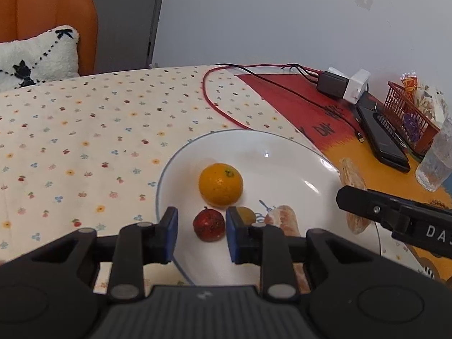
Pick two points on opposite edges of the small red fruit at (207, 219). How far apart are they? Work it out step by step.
Actual span: about 2.6 cm
Endpoints: (207, 208), (209, 241)
Apparent span = sqrt((209 - 207)^2 + (241 - 208)^2) = 33 px
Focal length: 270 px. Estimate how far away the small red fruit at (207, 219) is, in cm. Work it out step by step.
Distance from the camera = focal length * actual span / apparent span = 270 * 2.6 / 33 = 21.3 cm
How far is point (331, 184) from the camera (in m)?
0.26
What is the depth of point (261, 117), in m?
0.39
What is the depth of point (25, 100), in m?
0.30
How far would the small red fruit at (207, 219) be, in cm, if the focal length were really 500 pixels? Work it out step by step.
Distance from the camera = focal length * actual span / apparent span = 500 * 2.6 / 33 = 39.4 cm
